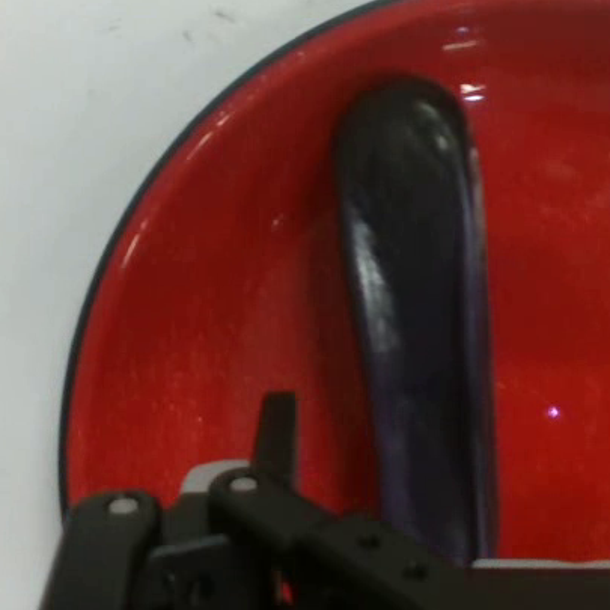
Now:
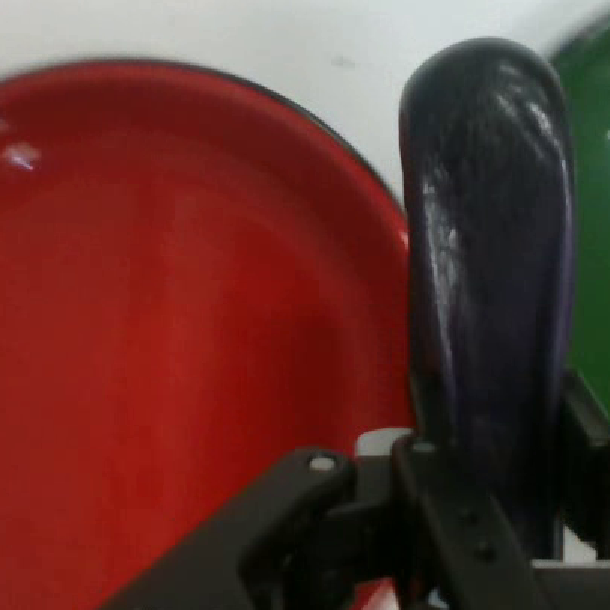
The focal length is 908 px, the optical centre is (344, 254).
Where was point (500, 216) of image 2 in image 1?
moved
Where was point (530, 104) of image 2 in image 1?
moved
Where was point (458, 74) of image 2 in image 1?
moved
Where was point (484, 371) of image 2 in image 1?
moved
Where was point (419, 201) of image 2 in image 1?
moved
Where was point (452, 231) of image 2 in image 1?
moved
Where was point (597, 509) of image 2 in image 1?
on the gripper
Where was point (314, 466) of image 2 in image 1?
on the gripper
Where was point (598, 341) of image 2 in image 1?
out of view
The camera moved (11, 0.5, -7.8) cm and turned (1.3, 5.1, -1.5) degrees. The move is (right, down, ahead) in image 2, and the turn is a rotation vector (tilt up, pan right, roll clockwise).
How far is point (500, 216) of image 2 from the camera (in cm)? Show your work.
Match in image 1: it moved, so can't triangulate
Depth ≈ 16.3 cm
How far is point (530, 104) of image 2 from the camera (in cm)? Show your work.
Match in image 1: it moved, so can't triangulate
Depth ≈ 16.2 cm
